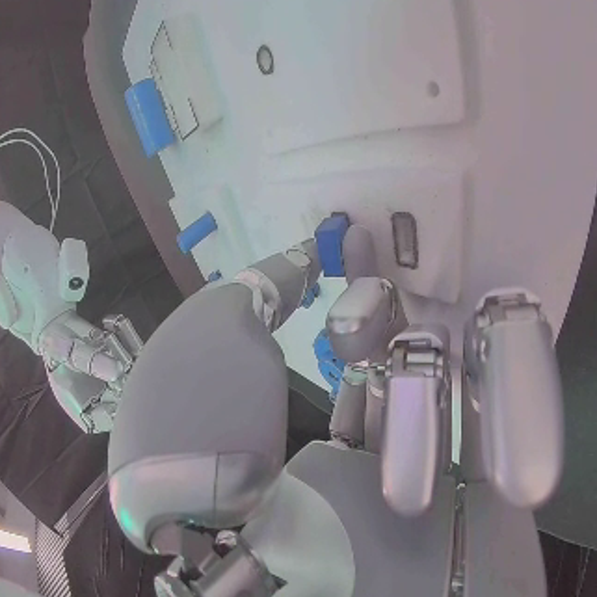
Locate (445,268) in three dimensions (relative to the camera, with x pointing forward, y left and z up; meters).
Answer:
(0.100, -0.065, 0.011)

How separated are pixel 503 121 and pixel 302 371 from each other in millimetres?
302

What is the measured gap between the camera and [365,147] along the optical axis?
4.14 inches

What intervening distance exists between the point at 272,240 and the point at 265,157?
0.193 feet

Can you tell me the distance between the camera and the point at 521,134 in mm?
57

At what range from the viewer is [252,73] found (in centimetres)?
11.8

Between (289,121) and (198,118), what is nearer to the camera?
(289,121)

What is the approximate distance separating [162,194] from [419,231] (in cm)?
38.9

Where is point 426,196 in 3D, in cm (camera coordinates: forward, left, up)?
(9.1, -5.1, 3.3)

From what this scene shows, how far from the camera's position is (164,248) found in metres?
0.563

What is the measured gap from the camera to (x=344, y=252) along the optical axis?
4.64 inches

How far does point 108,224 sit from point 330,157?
110.8 cm

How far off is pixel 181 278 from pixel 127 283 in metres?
0.649

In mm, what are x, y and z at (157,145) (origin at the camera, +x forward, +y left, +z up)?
(211, 139, 118)

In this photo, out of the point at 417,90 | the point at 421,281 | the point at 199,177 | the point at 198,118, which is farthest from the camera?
the point at 199,177

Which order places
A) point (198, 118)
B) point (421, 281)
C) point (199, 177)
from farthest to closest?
point (199, 177) → point (198, 118) → point (421, 281)

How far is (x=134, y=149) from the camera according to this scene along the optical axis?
360 mm

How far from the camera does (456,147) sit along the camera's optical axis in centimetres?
7.7

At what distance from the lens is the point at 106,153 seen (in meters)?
0.781

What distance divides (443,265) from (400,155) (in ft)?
0.141

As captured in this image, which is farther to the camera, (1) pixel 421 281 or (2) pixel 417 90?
(1) pixel 421 281

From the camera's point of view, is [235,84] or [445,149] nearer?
[445,149]

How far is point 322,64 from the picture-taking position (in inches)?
3.54
